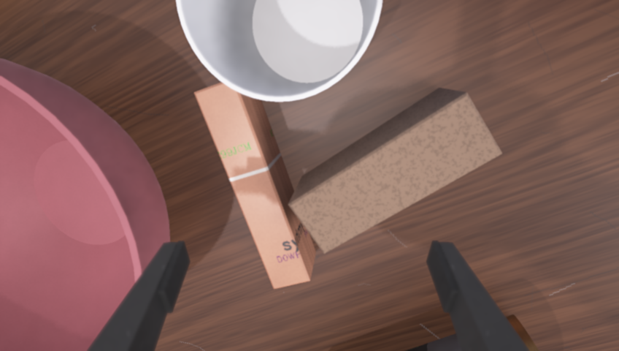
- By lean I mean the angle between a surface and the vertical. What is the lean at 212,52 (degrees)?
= 1
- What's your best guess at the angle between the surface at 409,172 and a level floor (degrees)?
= 0
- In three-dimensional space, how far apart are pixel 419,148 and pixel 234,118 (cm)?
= 6.8
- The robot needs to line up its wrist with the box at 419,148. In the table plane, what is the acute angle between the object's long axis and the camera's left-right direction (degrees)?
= 35
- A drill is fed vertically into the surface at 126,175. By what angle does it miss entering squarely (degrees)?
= 85
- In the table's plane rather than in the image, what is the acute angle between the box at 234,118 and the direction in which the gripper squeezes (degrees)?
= 71
